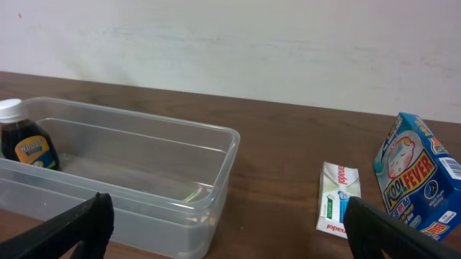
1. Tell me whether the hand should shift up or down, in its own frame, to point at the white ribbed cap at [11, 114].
down
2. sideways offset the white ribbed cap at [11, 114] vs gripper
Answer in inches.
10.3 in to the left
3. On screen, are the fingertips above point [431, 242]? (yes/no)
yes
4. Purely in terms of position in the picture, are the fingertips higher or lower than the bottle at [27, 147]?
lower
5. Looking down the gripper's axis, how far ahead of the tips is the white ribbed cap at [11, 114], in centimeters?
around 18.7 cm
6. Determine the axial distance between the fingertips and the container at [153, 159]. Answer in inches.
around 8.9 in
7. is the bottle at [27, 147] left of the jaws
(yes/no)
yes
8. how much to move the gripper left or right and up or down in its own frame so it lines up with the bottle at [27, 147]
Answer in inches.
10.2 in to the left; 2.9 in down
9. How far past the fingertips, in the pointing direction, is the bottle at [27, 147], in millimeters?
around 186 mm
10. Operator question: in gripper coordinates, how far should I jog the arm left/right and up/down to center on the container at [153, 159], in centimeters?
11.5 cm to the left; 11.7 cm down
